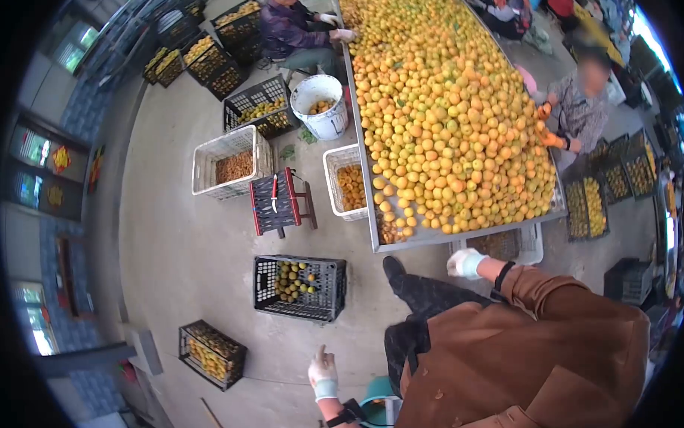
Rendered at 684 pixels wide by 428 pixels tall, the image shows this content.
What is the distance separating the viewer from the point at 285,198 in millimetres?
1147

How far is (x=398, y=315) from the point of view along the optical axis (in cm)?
119.7

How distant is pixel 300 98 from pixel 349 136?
415mm

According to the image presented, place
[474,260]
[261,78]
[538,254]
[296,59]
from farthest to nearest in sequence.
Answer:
[261,78], [296,59], [538,254], [474,260]

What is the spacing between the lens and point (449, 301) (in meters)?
0.55

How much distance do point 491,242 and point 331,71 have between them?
1435mm

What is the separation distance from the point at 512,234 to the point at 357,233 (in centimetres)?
96.5

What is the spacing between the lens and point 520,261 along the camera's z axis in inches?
40.85

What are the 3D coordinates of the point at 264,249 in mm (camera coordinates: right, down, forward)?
(-484, 225, 1364)

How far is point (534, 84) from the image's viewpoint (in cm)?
114.4

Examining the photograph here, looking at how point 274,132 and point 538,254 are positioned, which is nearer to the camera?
point 538,254

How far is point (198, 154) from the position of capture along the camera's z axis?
1.28m

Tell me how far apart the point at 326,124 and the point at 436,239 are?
0.83 metres

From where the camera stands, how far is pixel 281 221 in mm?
1135

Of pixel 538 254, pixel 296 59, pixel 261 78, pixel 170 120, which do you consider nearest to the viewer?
pixel 538 254

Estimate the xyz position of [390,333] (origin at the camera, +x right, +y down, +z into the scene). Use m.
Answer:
(0.180, 0.451, 0.767)

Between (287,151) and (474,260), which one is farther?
(287,151)

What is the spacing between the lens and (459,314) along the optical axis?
445mm

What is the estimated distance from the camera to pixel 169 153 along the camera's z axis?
150.4 centimetres

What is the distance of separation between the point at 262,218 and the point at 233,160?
25.23 inches

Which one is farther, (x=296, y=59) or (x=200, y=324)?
(x=200, y=324)

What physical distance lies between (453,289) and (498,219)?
1.457 feet

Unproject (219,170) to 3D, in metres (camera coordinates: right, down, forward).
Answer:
(-0.892, -0.306, 1.483)
